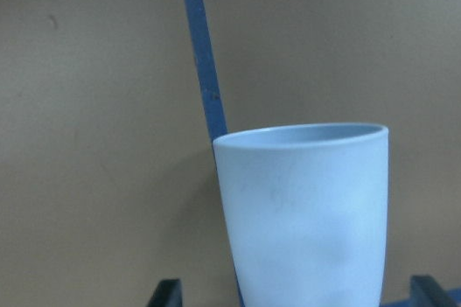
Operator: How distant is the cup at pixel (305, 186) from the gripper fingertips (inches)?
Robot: 1.7 in
